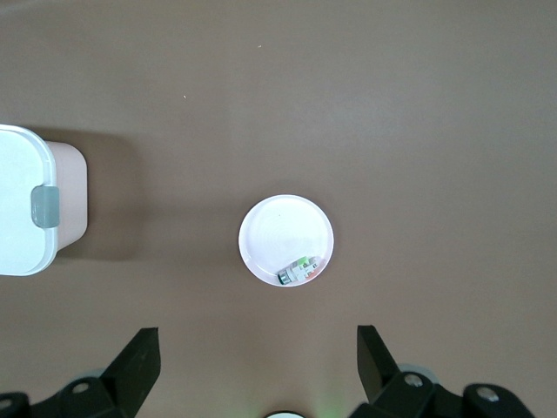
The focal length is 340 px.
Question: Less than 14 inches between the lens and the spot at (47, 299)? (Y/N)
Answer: N

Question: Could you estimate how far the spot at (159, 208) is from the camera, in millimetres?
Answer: The camera is 670 millimetres from the spot at (159, 208).

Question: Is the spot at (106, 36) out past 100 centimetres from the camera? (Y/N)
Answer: N

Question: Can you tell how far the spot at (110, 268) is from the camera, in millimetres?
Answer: Estimated at 694 millimetres.

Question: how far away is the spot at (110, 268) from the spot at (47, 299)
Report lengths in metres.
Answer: About 0.161 metres, straight-line.

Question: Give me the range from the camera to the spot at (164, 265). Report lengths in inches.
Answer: I'd estimate 27.2 inches.

